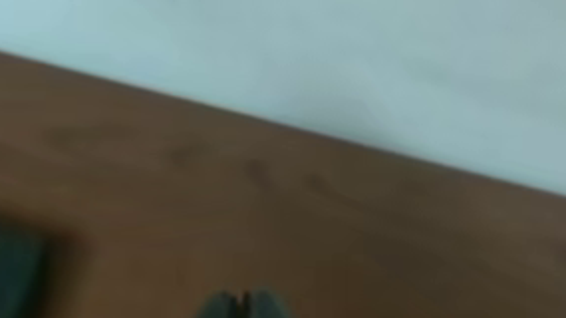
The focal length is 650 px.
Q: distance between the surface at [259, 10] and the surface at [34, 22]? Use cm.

Best guess: 27.0cm.

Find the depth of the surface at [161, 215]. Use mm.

Approximately 687mm.

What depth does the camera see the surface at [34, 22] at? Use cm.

The depth is 73.6cm.

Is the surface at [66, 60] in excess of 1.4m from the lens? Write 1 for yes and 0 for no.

0

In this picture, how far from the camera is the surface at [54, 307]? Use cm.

Roughly 59.4cm.

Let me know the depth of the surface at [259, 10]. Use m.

Somewhere near 0.711m.

